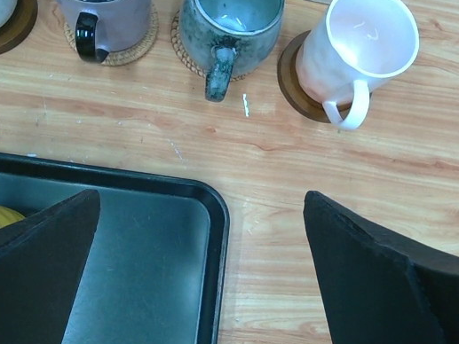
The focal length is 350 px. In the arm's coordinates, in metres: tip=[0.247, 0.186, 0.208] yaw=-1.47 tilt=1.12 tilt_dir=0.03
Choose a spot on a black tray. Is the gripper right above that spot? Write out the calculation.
Black tray: at (145, 315)
Spot straight below the gripper: (181, 223)
Offset right in the picture ≈ -0.031 m
Offset up in the picture ≈ -0.082 m
Picture right, in the arm's axes = (cos(yaw), sin(yaw)) = (cos(-1.47), sin(-1.47)) = (0.101, -0.995)
Picture up, in the arm's axes = (-sin(yaw), cos(yaw)) = (0.995, 0.101)
Move = offset right × picture right + offset up × picture up = -0.031 × (0.101, -0.995) + (-0.082) × (0.995, 0.101) = (-0.085, 0.023) m
New position = tip + move = (0.247, 0.186) + (-0.085, 0.023) = (0.162, 0.209) m
Length of the move = √((-0.085)² + 0.023²) = 0.088 m
Lined up (within 0.02 m)? 0.088 ≥ 0.02, so no
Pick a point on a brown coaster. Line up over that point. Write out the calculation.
Brown coaster: at (11, 34)
Spot straight below the gripper: (181, 223)
Offset right in the picture ≈ -0.174 m
Offset up in the picture ≈ 0.182 m
Picture right, in the arm's axes = (cos(yaw), sin(yaw)) = (cos(-1.47), sin(-1.47)) = (0.101, -0.995)
Picture up, in the arm's axes = (-sin(yaw), cos(yaw)) = (0.995, 0.101)
Move = offset right × picture right + offset up × picture up = -0.174 × (0.101, -0.995) + 0.182 × (0.995, 0.101) = (0.164, 0.192) m
New position = tip + move = (0.247, 0.186) + (0.164, 0.192) = (0.411, 0.378) m
Length of the move = √(0.164² + 0.192²) = 0.253 m
Lined up before the move (within 0.02 m)? 0.253 ≥ 0.02, so no
